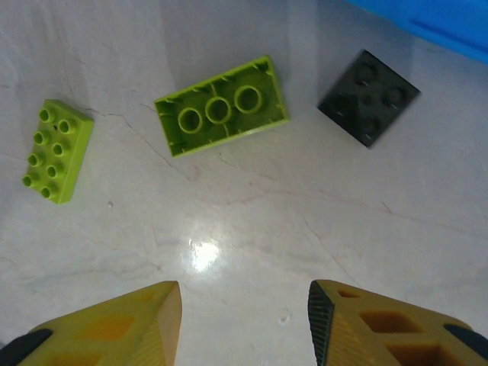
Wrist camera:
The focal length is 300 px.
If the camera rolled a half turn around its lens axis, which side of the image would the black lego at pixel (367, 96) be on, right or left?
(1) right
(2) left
(2) left

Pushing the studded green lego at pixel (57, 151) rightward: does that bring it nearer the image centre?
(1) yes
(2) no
(1) yes

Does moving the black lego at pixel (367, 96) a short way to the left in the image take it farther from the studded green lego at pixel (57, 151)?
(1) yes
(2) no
(2) no

